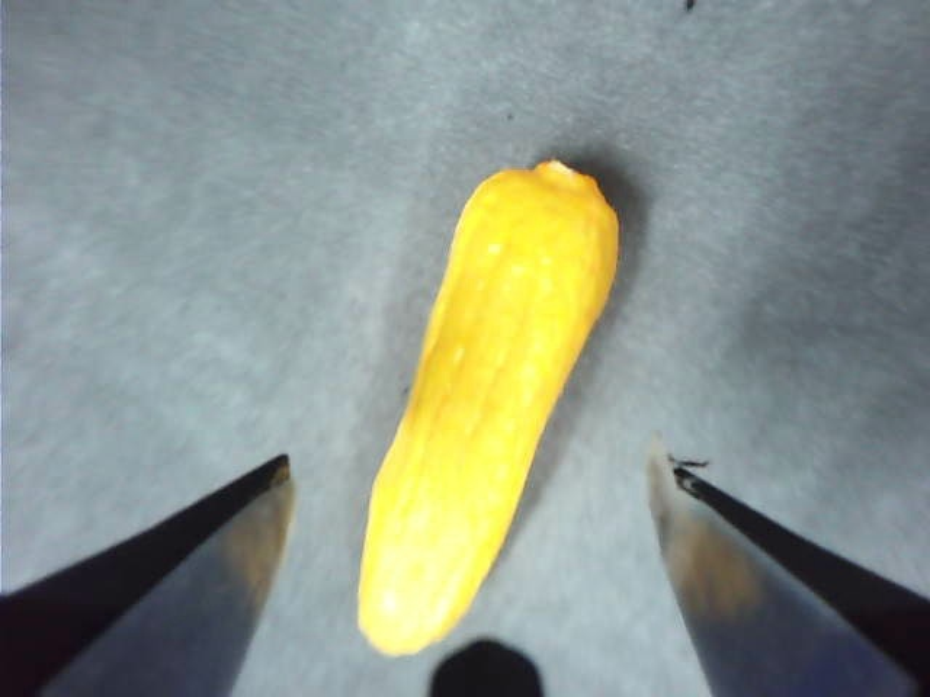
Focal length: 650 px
Let me know the length of the yellow corn. Use metres. No need to be exact. Leave out the unit. -> 0.13
Quick check: the yellow corn wider than 0.02 m? Return a boolean. -> true
